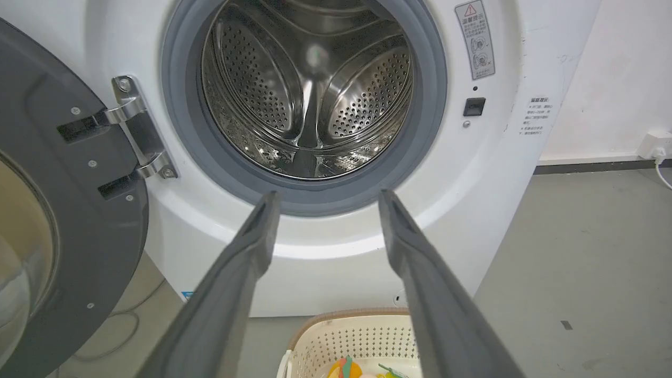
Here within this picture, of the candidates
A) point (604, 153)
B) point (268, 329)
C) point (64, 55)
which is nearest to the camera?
point (64, 55)

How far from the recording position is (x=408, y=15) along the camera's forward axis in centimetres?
25.4

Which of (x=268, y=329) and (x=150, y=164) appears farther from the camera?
(x=268, y=329)

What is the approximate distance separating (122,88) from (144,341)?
1.950ft

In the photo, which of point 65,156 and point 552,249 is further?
point 552,249

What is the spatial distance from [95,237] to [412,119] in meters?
0.424

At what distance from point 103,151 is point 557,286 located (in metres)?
0.922

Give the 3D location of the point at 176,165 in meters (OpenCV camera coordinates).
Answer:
(-0.228, -0.033, 0.365)

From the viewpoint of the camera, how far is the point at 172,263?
1.532 feet

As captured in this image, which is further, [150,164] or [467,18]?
[150,164]

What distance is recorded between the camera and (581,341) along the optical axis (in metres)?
0.518

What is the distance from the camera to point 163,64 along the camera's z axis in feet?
0.925

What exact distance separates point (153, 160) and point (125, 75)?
0.348 feet

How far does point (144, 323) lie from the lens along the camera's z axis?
625mm

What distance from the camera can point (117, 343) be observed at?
23.11 inches

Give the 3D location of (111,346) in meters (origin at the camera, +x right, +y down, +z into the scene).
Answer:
(-0.526, 0.370, 0.583)

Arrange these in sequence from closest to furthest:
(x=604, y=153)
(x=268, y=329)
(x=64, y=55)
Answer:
(x=64, y=55) → (x=268, y=329) → (x=604, y=153)

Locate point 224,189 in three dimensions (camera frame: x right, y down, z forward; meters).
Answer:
(-0.168, 0.001, 0.389)

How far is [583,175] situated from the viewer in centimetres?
95.8

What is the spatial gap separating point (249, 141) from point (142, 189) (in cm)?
18.6

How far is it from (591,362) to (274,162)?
734 mm

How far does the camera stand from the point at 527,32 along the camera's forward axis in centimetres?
24.7

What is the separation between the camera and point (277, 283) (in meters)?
0.504
